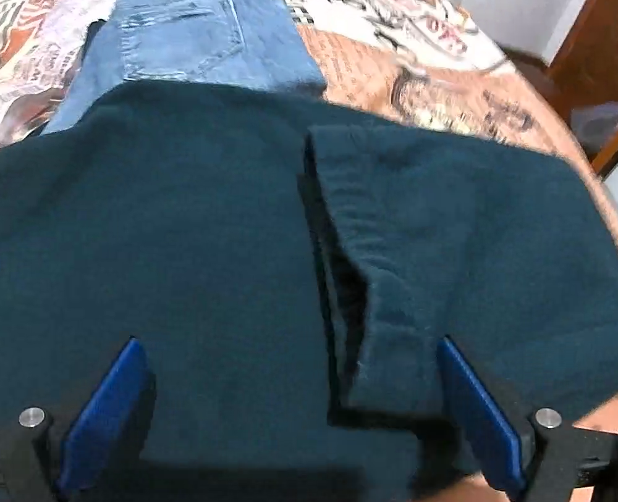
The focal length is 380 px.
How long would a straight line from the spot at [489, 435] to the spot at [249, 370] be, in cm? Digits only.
9.8
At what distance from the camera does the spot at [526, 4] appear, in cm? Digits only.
155.2
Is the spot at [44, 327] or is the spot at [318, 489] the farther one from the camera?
spot at [44, 327]
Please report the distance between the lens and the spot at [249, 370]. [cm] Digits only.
14.6
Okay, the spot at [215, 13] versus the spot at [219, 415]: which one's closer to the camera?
spot at [219, 415]
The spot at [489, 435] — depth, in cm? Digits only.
7.3
